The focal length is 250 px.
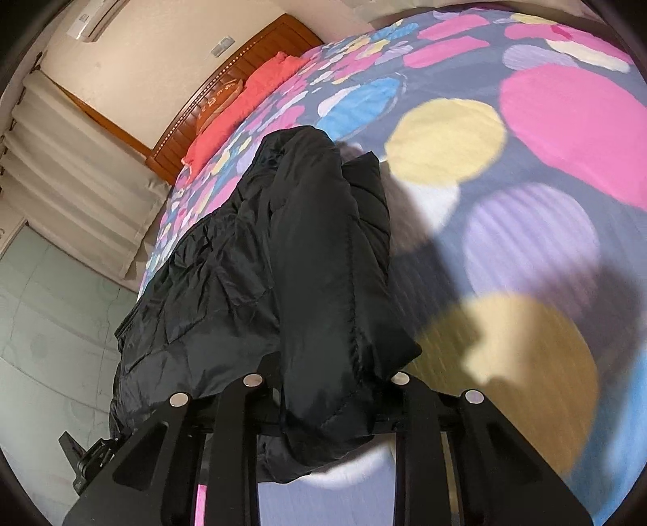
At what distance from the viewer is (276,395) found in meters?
0.073

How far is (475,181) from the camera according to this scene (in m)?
0.122

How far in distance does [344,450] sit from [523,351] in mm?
83

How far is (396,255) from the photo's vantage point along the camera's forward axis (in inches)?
5.56

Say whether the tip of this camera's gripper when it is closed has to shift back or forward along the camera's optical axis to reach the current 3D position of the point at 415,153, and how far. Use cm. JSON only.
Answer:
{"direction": "forward", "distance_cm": 3.4}

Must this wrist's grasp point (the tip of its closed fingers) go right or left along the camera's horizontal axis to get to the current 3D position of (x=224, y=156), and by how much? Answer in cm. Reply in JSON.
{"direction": "left", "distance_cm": 34.7}

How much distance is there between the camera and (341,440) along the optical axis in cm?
7.3

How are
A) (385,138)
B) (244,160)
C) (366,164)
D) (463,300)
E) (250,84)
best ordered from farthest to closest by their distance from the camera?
1. (250,84)
2. (244,160)
3. (385,138)
4. (366,164)
5. (463,300)

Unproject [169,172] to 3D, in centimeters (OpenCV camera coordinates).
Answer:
(-113.1, -70.2, 142.2)

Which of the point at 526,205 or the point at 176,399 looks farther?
the point at 526,205

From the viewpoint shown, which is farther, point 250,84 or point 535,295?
point 250,84

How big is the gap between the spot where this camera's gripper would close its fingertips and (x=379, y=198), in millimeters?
90

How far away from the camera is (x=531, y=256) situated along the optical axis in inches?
3.45

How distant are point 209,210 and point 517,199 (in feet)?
1.727

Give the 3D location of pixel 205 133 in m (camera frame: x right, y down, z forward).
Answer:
(-0.649, -0.733, 1.061)

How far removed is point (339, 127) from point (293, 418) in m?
0.297

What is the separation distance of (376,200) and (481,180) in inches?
2.68

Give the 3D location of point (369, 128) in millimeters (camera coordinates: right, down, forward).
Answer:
(43, -143, 219)

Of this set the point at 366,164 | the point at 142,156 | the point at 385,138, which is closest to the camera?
the point at 366,164

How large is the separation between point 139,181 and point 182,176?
1.348 feet

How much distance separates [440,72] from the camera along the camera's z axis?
0.608 ft

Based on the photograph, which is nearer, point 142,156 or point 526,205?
point 526,205

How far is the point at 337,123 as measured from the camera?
0.903ft

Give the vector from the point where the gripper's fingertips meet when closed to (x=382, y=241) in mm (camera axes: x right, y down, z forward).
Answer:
(30, -53, 6)

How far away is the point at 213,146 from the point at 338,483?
133.7cm

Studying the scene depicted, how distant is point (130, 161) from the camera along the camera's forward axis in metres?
1.220

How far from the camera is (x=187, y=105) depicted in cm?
118.2
